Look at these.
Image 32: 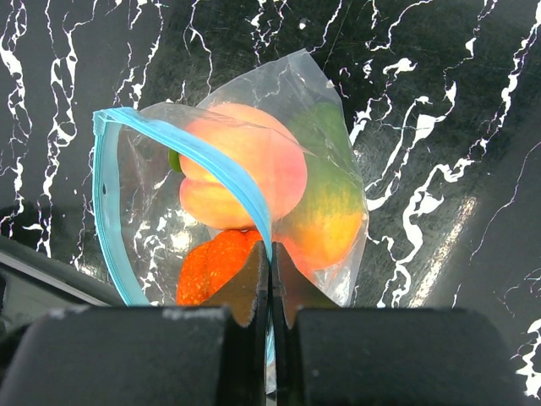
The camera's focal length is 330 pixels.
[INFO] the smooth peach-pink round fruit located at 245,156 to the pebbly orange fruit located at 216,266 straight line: 5.9cm.
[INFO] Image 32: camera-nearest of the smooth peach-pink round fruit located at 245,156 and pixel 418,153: The smooth peach-pink round fruit located at 245,156.
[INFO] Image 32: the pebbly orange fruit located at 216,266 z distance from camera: 17.3cm.
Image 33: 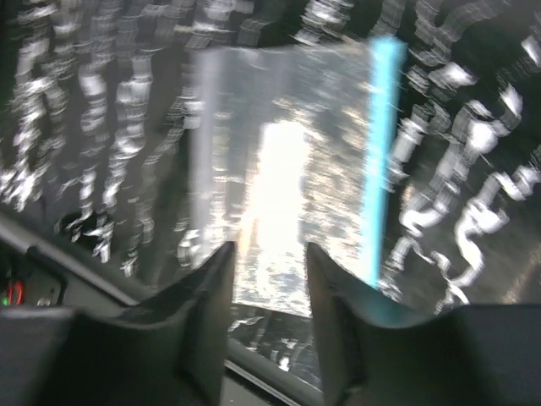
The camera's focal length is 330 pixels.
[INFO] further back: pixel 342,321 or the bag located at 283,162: The bag located at 283,162.
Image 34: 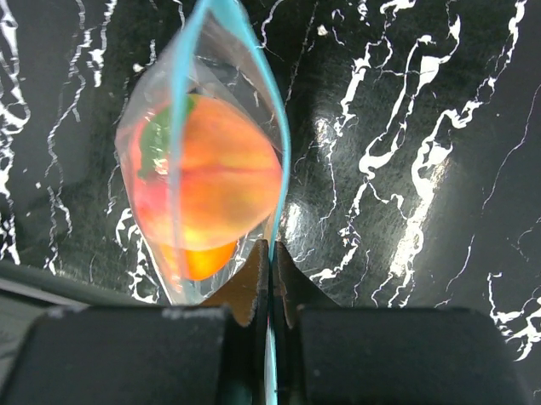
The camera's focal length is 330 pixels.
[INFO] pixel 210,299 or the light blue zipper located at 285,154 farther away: The light blue zipper located at 285,154.
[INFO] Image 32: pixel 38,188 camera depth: 32.6cm.
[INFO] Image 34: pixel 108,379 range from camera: 3.0cm.
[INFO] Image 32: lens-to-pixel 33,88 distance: 30.3cm.
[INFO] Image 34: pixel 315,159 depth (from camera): 25.8cm.
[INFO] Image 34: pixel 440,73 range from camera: 23.4cm.
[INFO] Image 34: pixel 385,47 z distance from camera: 23.2cm.
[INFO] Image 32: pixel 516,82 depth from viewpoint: 23.7cm.
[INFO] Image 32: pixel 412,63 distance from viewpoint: 24.6cm.
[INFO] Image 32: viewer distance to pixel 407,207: 27.0cm.
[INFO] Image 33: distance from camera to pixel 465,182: 24.5cm.
